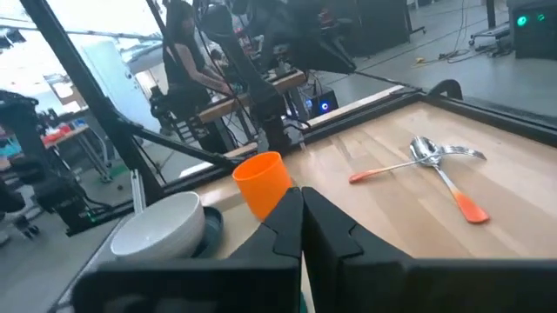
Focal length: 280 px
Straight-line distance, pixel (518, 98) to pixel (57, 81), in meters?
6.0 metres
distance camera pixel (394, 207)
Measure in meters.
0.4 metres
Please tell me the depth of pixel (81, 144) as seen from the camera. Measure in meters.
4.6 metres
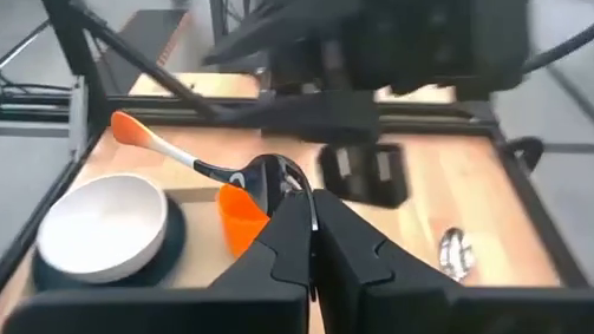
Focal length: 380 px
Straight-line distance, pixel (203, 83) to pixel (189, 148), in meters?
0.2 metres
distance camera pixel (413, 40)
Measure in meters.
0.2 metres
Please tell me the depth of pixel (189, 148) as seen from the camera. Measure in meters.
0.7 metres
